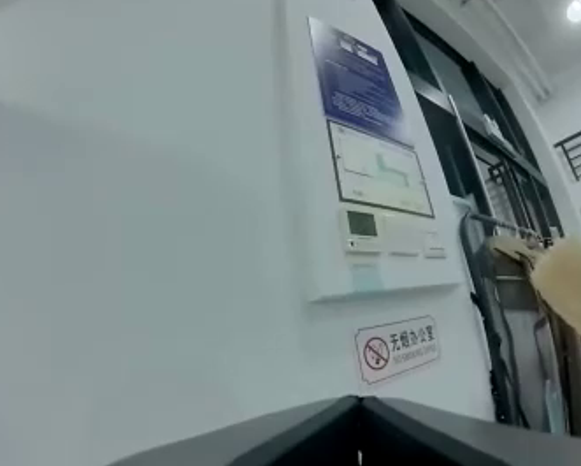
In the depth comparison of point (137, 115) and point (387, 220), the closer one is point (137, 115).
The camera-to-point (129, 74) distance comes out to 442 mm.
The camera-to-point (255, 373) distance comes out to 358 mm.
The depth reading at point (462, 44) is 2467 mm.
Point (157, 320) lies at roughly 334 mm from the camera.
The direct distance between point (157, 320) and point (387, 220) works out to 444 mm.
